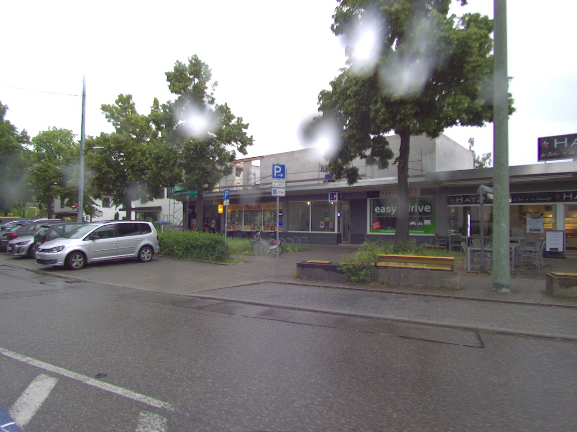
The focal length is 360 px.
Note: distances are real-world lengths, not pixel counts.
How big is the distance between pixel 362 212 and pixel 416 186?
482 cm

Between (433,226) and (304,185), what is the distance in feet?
25.3

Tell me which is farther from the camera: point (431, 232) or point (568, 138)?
point (431, 232)

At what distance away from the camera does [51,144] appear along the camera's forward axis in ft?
118

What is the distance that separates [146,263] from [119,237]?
1473mm

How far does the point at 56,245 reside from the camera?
37.7 feet

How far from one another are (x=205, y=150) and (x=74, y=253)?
9.64 meters

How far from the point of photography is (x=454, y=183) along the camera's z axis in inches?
703

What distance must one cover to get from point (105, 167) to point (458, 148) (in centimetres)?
2307

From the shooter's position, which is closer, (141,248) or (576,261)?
(141,248)

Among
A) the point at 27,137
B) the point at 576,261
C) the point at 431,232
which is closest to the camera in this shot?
the point at 576,261

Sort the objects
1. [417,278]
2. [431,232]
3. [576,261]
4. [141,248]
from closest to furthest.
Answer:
1. [417,278]
2. [141,248]
3. [576,261]
4. [431,232]

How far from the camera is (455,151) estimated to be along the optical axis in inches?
868

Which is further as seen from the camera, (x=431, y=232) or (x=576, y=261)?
(x=431, y=232)

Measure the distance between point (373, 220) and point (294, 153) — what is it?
6904 millimetres

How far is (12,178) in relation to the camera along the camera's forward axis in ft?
111

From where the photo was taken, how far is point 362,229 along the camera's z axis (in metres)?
23.6

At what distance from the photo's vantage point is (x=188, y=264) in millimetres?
13459

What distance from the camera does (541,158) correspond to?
52.0 feet

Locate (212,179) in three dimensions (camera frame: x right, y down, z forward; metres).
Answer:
(-4.35, -2.04, 20.32)

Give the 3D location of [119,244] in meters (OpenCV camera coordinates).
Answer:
(-6.29, 1.04, 13.02)

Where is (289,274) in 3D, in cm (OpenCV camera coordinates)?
(3, 170, 1083)

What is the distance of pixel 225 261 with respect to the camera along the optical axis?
14209 millimetres
